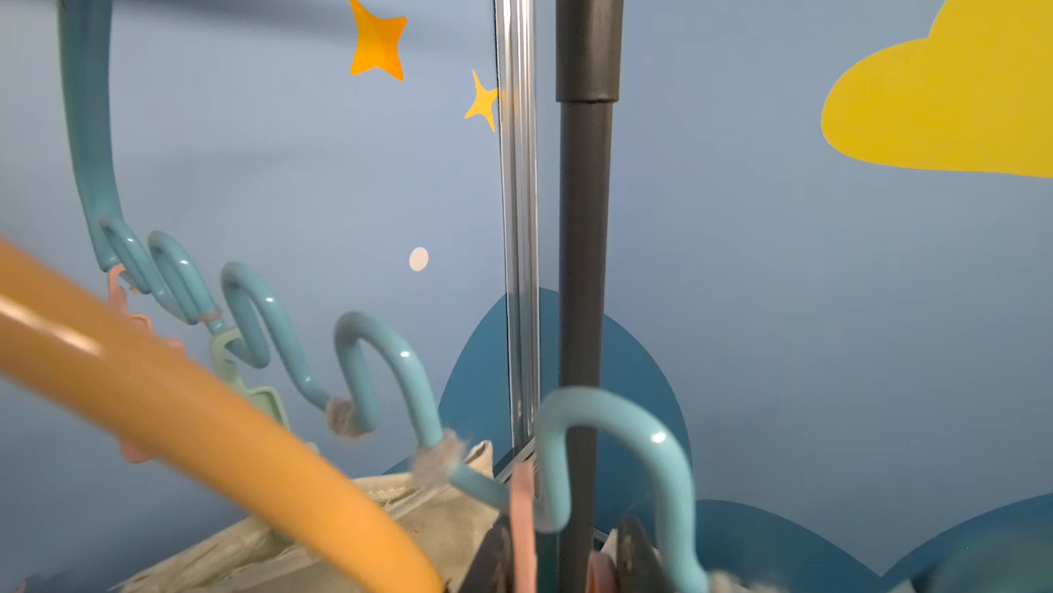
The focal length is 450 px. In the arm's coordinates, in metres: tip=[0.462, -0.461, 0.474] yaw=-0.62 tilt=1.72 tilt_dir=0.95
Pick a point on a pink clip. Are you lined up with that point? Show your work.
Pink clip: at (523, 534)
Spot straight below the gripper: (559, 530)
Offset right in the picture ≈ -0.007 m
Offset up in the picture ≈ -0.010 m
Picture right, in the arm's axes = (cos(yaw), sin(yaw)) = (cos(-0.62), sin(-0.62)) = (0.814, -0.581)
Picture up, in the arm's axes = (-sin(yaw), cos(yaw)) = (0.581, 0.814)
Move = offset right × picture right + offset up × picture up = -0.007 × (0.814, -0.581) + (-0.010) × (0.581, 0.814) = (-0.012, -0.004) m
Target = tip + move = (0.462, -0.461) + (-0.012, -0.004) = (0.450, -0.465) m
Length of the move = √((-0.012)² + (-0.004)²) = 0.013 m
Lined up (within 0.02 m)? 0.013 < 0.02, so yes
